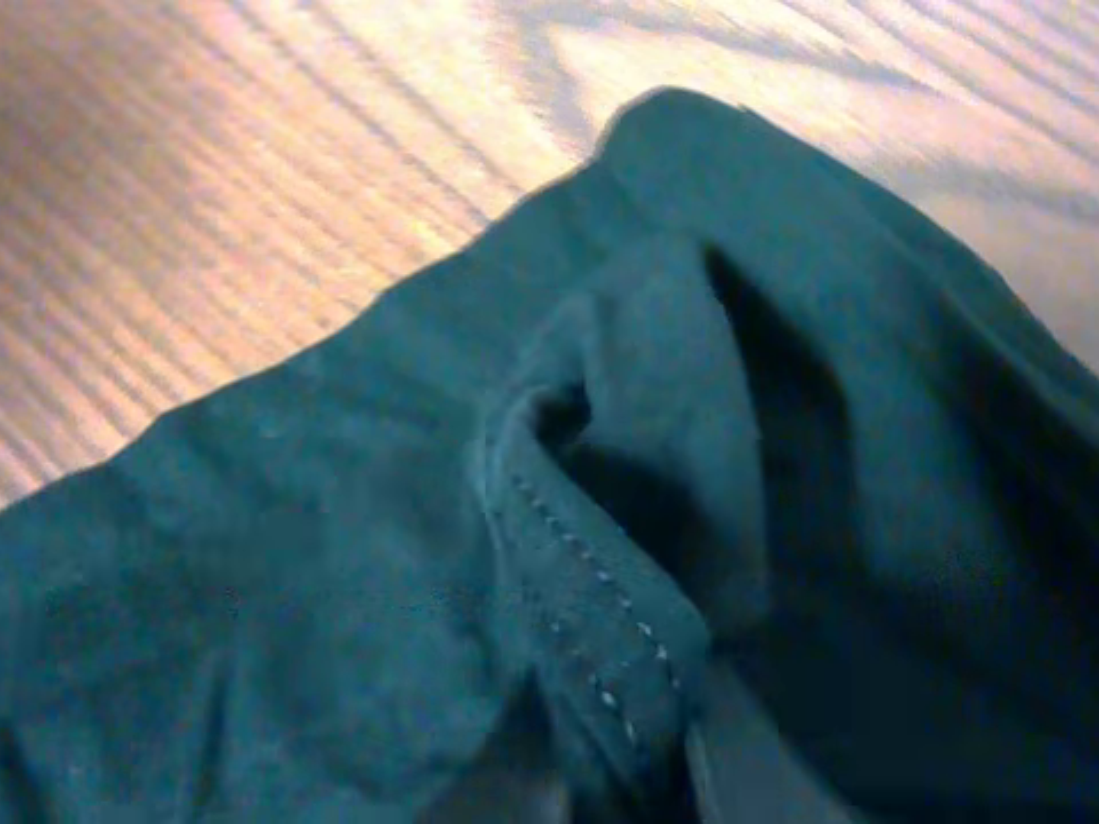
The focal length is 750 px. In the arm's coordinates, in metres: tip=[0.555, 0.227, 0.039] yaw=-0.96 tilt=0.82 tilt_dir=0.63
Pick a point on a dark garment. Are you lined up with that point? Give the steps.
Dark garment: pixel (289, 619)
Going straight down, the gripper lands at: (628, 691)
Gap right in the image: about -0.063 m
Gap up in the image: about 0.013 m
Image right, in the arm's axes = (cos(yaw), sin(yaw)) = (cos(-0.96), sin(-0.96)) = (0.574, -0.819)
Image up, in the arm's axes = (-sin(yaw), cos(yaw)) = (0.819, 0.574)
Move = gap right * image right + gap up * image up = -0.063 * (0.574, -0.819) + 0.013 * (0.819, 0.574) = (-0.026, 0.059) m
Goal = tip + move = (0.555, 0.227) + (-0.026, 0.059) = (0.529, 0.286) m
Distance to move = sqrt((-0.026)^2 + 0.059^2) = 0.064 m
Lined up (within 0.02 m)? 0.064 >= 0.02, so no
